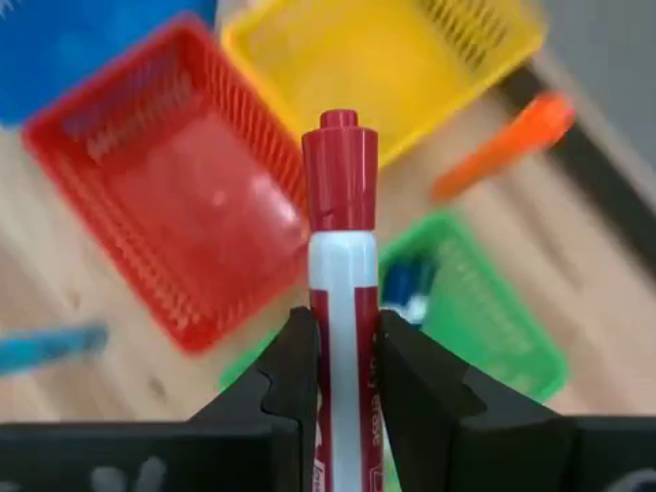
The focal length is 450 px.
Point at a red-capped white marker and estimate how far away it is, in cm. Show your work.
Position in the image: (337, 287)
Edges: (311, 302), (377, 301)
Size in pixels = sqrt((377 - 311)^2 + (302 - 301)^2) = 66 px
True size: about 1.4 cm
Depth = focal length * true size / size in pixels = 450 * 1.4 / 66 = 9.5 cm
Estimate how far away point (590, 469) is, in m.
0.036
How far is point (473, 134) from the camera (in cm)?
30.2
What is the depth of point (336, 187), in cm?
9.5
